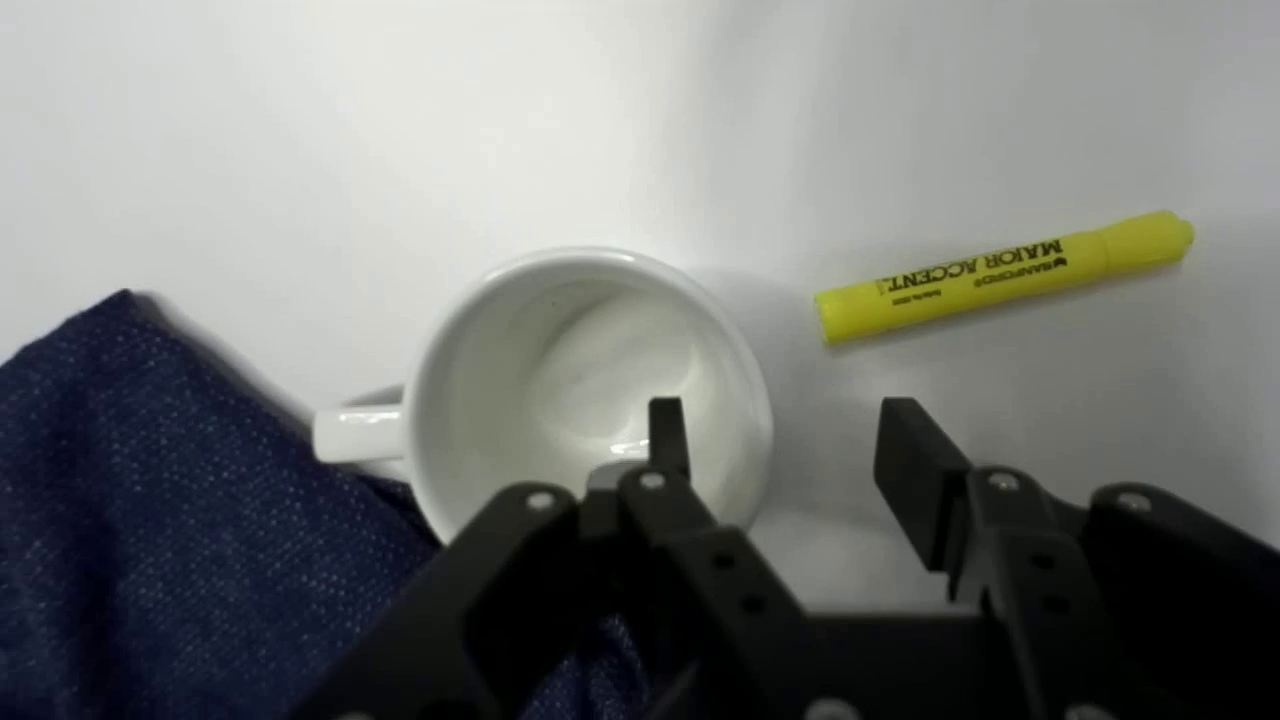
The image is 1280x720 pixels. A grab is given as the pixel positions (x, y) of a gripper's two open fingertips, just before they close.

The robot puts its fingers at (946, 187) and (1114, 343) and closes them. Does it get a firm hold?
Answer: Yes

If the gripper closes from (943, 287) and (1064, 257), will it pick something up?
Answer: No

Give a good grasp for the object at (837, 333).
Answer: [[982, 219], [1003, 331]]

